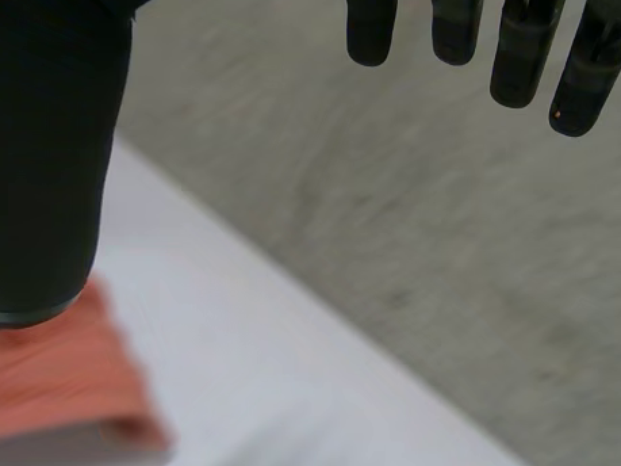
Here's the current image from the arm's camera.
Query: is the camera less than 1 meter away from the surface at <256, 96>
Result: Yes.
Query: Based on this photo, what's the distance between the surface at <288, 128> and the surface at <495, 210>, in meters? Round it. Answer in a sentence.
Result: The surface at <288, 128> and the surface at <495, 210> sit about 0.30 meters from each other.
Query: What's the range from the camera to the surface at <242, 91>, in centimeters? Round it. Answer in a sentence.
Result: The distance from the camera to the surface at <242, 91> is 76 centimeters.
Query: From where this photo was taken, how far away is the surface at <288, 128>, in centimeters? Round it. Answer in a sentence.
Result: Along the camera's viewing axis, the surface at <288, 128> is 74 centimeters out.
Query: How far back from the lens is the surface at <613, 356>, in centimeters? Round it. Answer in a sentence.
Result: The range from the camera to the surface at <613, 356> is 59 centimeters.
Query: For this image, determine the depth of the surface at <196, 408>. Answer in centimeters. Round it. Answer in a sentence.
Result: The distance between the lens and the surface at <196, 408> is 41 centimeters.
